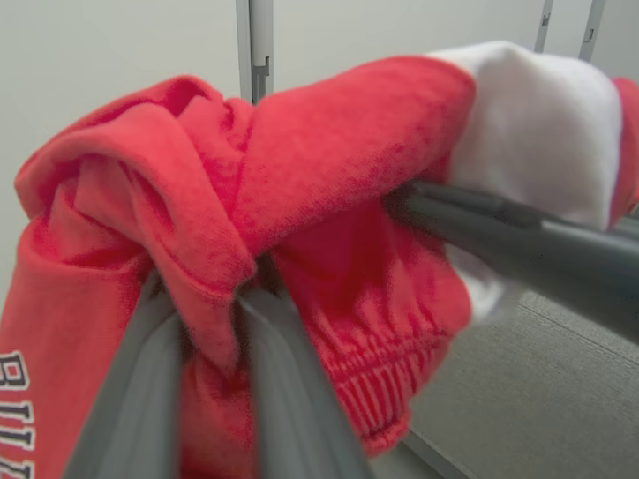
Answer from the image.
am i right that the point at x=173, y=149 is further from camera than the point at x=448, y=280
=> no
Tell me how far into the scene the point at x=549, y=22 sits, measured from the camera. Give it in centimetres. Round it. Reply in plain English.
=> The range from the camera to the point at x=549, y=22 is 148 cm.
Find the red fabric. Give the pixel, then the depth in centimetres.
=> x=225, y=190, 8 cm
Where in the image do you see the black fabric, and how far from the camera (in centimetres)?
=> I can't spot any black fabric.
